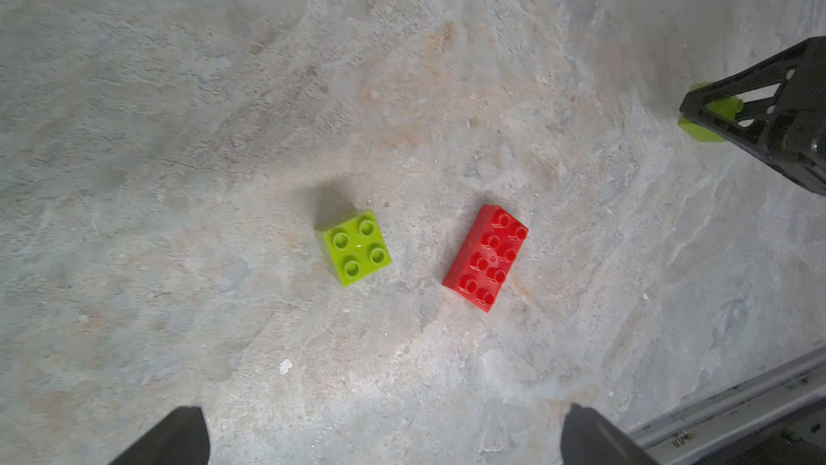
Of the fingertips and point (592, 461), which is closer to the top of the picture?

The fingertips are closer to the top edge than point (592, 461).

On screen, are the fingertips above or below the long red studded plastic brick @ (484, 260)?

In the photo, the fingertips are below the long red studded plastic brick @ (484, 260).

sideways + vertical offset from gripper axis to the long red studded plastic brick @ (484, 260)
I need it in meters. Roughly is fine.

You'd move 0.06 meters to the right and 0.06 meters down.

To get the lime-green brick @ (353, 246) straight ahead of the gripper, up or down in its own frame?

To aim directly at the lime-green brick @ (353, 246), the end effector must shift, in its own frame, down.

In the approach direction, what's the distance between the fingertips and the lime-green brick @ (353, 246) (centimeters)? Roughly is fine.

12 centimeters or so.

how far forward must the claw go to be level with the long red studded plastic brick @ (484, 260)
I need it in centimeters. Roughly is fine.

15 centimeters more.

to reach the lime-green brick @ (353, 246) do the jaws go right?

Nope.

